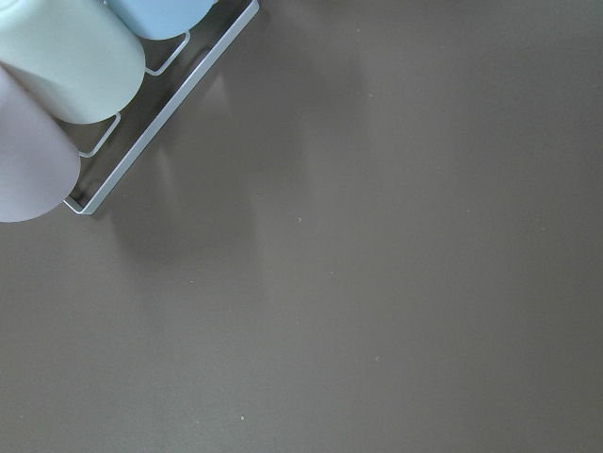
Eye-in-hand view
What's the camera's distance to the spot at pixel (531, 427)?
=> 336mm
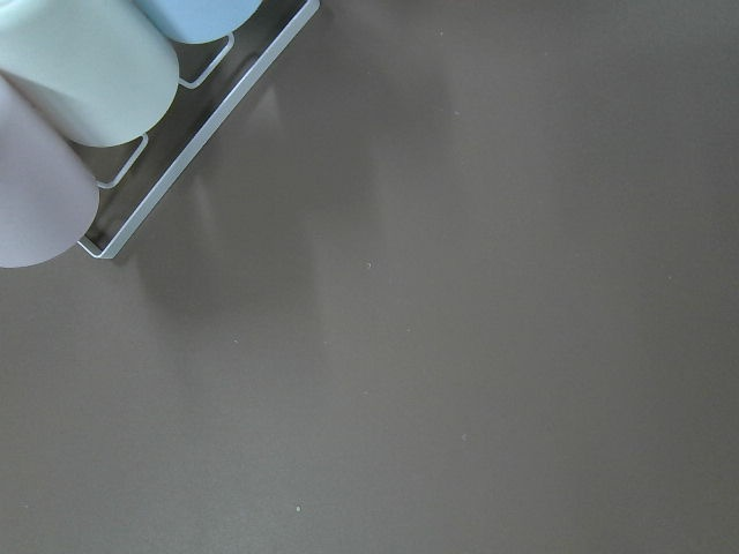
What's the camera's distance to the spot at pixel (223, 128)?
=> 374mm
